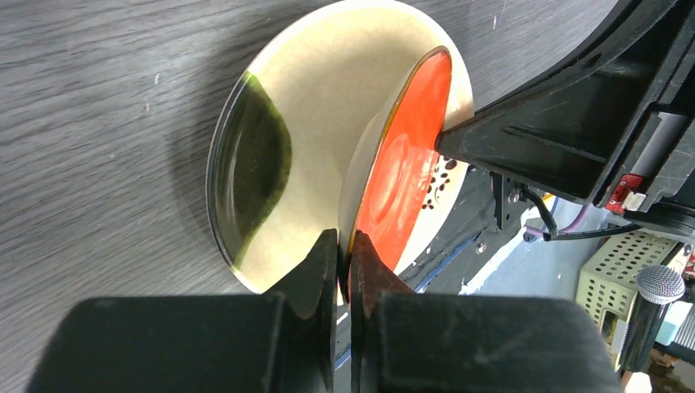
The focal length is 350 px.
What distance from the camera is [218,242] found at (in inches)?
5.89

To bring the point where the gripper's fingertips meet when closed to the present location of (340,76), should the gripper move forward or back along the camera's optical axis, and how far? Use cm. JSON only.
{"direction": "forward", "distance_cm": 2.0}

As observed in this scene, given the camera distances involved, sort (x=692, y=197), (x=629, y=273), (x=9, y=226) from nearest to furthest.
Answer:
1. (x=9, y=226)
2. (x=692, y=197)
3. (x=629, y=273)

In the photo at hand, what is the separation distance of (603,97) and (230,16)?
163mm

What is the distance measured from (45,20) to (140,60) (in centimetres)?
2.5

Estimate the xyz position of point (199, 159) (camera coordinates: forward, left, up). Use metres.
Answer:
(0.141, 0.059, 0.015)

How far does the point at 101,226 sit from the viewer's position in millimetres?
125

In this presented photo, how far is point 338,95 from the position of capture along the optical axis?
0.570ft

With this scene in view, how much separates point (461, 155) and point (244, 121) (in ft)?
0.385

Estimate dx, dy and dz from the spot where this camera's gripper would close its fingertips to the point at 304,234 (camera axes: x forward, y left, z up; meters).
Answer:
(0.038, 0.020, -0.001)

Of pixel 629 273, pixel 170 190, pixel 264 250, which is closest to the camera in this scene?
pixel 170 190

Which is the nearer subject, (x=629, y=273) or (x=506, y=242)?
(x=506, y=242)

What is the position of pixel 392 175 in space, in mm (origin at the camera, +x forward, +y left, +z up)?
(160, -20, 10)

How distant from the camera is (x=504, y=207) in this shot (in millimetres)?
322

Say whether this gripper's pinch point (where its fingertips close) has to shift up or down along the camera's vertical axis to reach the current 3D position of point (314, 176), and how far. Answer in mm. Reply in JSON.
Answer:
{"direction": "up", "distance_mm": 29}

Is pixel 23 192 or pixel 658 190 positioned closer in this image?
pixel 23 192

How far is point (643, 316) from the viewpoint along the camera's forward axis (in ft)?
1.780

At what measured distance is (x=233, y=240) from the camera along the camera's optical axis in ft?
0.507

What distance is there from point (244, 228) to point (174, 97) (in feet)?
0.202

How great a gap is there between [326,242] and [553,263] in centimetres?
47.0

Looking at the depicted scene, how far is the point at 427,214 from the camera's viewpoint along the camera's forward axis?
0.736ft

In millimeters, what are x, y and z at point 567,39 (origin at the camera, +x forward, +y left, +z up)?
(336, -211, 152)

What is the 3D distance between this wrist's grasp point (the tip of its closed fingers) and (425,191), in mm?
83

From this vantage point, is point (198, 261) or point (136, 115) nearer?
point (136, 115)

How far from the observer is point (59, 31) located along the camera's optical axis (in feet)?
0.343

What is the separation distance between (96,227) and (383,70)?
0.145 meters

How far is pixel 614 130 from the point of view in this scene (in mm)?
160
